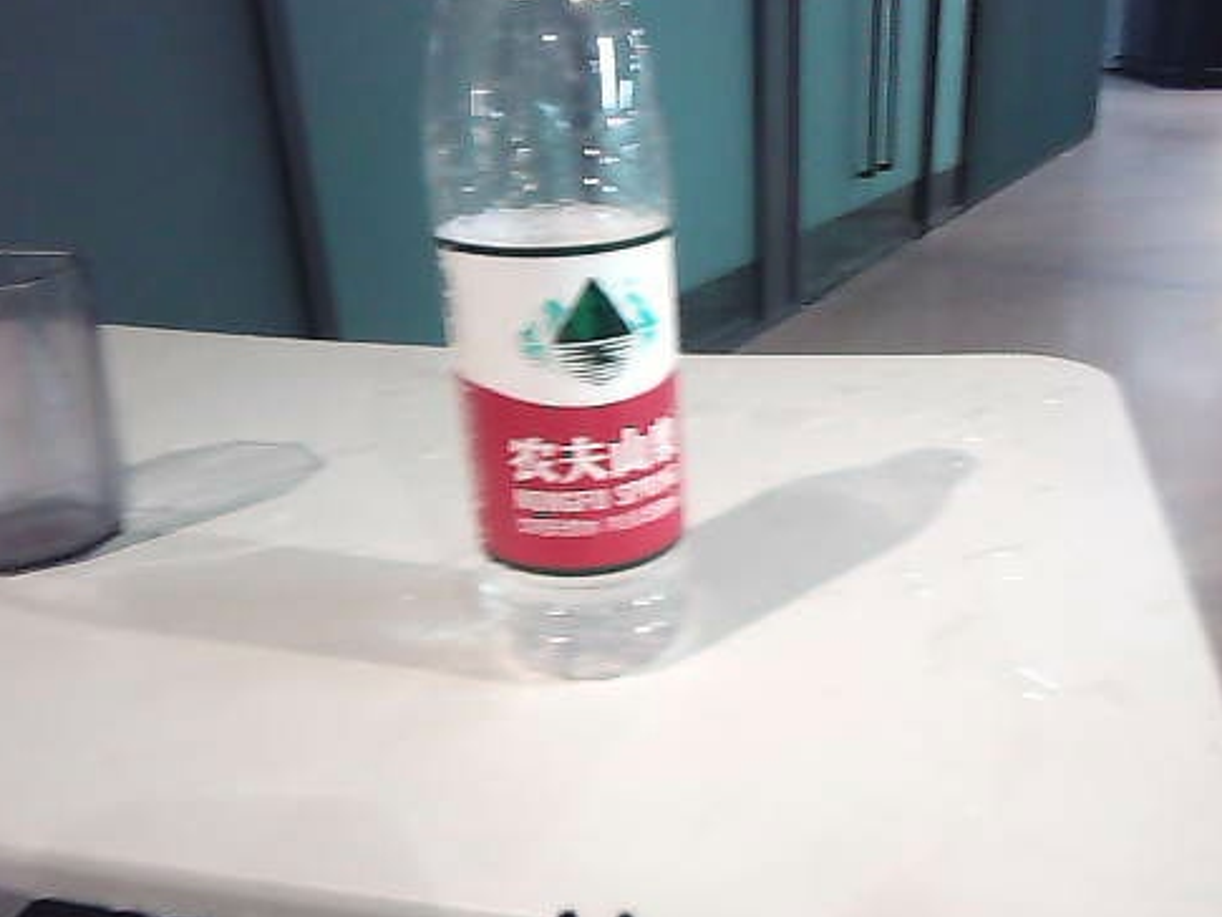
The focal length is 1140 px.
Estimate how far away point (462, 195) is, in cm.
28.8
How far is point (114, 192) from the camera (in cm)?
164.7
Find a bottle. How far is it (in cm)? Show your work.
Location: (545, 147)
Endpoints: (447, 302), (673, 286)
Size in pixels = sqrt((673 - 447)**2 + (302 - 286)**2) = 227 px
Physical size ~ 6.0 cm
Distance from the camera = focal length * physical size / size in pixels = 1140 * 6.0 / 227 = 30.1 cm
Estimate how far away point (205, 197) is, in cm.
178.3
